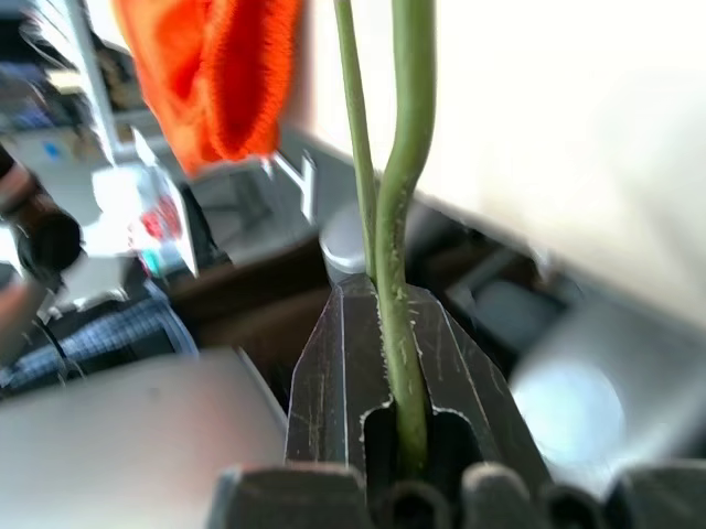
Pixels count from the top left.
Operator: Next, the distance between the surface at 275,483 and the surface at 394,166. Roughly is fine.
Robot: 41 mm.
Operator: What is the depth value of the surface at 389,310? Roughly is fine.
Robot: 65 mm.
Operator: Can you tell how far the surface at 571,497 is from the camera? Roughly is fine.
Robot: 50 mm.
